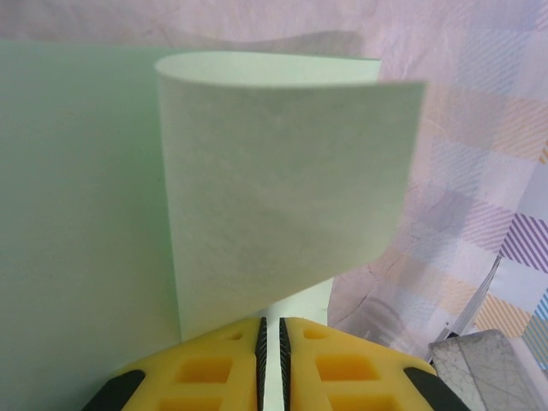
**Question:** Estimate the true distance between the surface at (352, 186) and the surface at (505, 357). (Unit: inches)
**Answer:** roughly 2.7 inches

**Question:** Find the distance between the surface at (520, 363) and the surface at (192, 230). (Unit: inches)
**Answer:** roughly 4.0 inches

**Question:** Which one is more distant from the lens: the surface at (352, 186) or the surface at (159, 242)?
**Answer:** the surface at (352, 186)

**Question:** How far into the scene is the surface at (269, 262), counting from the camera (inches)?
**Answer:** roughly 3.4 inches

